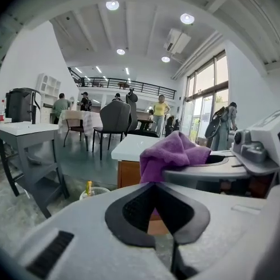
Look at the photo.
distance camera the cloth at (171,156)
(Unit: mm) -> 92mm.
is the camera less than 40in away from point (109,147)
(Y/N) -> N.
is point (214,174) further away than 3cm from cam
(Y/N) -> Y.
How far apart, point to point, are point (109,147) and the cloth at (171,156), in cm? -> 175.9cm.
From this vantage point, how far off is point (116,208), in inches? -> 2.2in.
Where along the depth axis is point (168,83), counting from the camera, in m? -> 5.070m.
